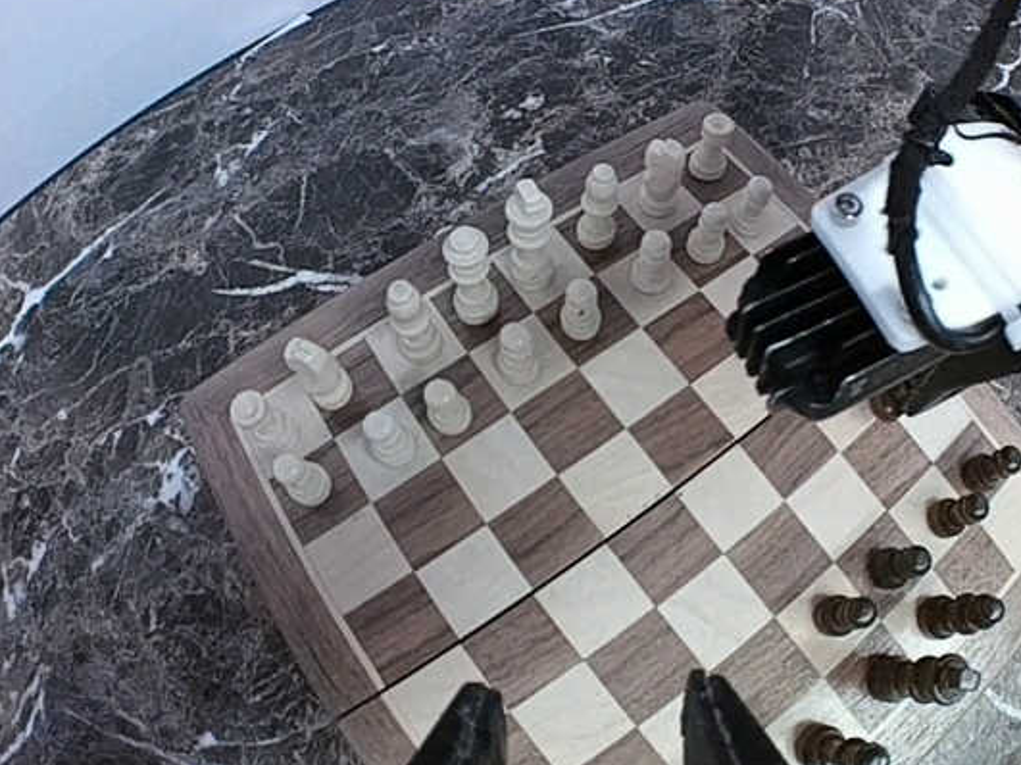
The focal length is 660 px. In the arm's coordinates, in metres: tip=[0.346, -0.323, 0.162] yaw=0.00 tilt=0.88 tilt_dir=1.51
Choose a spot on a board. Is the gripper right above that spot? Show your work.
Board: at (627, 527)
Spot straight below the gripper: (571, 684)
Offset right in the picture ≈ 0.020 m
Offset up in the picture ≈ 0.055 m
Picture right, in the arm's axes = (cos(yaw), sin(yaw)) = (cos(0.00), sin(0.00)) = (1.000, 0.000)
Picture up, in the arm's axes = (-sin(yaw), cos(yaw)) = (0.000, 1.000)
Move = offset right × picture right + offset up × picture up = 0.020 × (1.000, 0.000) + 0.055 × (0.000, 1.000) = (0.020, 0.055) m
Goal = tip + move = (0.346, -0.323) + (0.020, 0.055) = (0.366, -0.268) m
Distance to move = √(0.020² + 0.055²) = 0.059 m
Lined up (within 0.02 m)? 0.059 ≥ 0.02, so no
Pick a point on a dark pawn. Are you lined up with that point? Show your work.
Dark pawn: at (893, 566)
Spot straight below the gripper: (571, 684)
Offset right in the picture ≈ 0.113 m
Offset up in the picture ≈ 0.033 m
Picture right, in the arm's axes = (cos(yaw), sin(yaw)) = (cos(0.00), sin(0.00)) = (1.000, 0.000)
Picture up, in the arm's axes = (-sin(yaw), cos(yaw)) = (0.000, 1.000)
Move = offset right × picture right + offset up × picture up = 0.113 × (1.000, 0.000) + 0.033 × (0.000, 1.000) = (0.113, 0.033) m
Goal = tip + move = (0.346, -0.323) + (0.113, 0.033) = (0.459, -0.290) m
Distance to move = √(0.113² + 0.033²) = 0.118 m
Lined up (within 0.02 m)? 0.118 ≥ 0.02, so no
